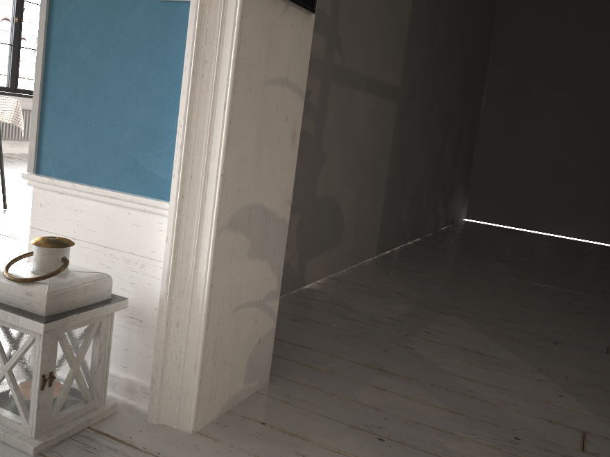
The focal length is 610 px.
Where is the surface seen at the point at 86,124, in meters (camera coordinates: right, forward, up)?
(-0.63, 1.76, 0.30)

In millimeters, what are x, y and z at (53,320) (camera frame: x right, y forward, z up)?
(-584, 1428, -214)

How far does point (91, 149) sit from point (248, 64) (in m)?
0.55

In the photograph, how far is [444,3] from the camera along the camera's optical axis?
4.76 meters

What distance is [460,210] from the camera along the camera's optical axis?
22.6 feet

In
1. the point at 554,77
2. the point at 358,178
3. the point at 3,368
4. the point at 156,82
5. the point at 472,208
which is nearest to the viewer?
the point at 3,368

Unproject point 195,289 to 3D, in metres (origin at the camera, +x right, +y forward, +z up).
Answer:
(-0.28, 1.61, -0.16)

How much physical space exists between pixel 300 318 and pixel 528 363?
0.96 meters

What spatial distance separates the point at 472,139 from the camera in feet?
22.2

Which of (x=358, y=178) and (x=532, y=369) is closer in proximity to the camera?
(x=532, y=369)

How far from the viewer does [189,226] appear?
1.59 meters

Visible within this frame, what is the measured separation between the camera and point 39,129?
1.84 m

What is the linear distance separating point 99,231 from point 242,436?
2.30ft

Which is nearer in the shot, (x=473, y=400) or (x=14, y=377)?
(x=14, y=377)

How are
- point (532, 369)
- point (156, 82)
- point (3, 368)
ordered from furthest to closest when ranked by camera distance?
point (532, 369) > point (156, 82) > point (3, 368)

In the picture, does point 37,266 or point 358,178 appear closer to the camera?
point 37,266

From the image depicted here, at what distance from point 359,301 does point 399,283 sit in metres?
0.57

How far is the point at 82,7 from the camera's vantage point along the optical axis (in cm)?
172

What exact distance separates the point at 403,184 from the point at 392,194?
0.26 m

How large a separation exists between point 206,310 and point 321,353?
86 cm

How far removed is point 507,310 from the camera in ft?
11.0

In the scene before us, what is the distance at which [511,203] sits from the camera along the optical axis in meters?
7.01

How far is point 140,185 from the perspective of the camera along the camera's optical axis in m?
1.69
